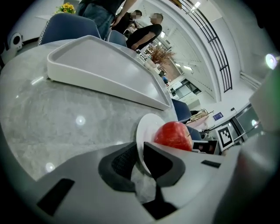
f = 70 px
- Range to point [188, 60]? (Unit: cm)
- 264.7 centimeters
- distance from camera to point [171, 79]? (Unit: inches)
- 199.3 inches
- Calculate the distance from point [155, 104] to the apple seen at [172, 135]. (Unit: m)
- 0.122 meters
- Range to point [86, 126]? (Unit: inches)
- 2.8 inches
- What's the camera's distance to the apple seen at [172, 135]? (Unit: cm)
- 9.9 centimeters
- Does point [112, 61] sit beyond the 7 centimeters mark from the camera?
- yes
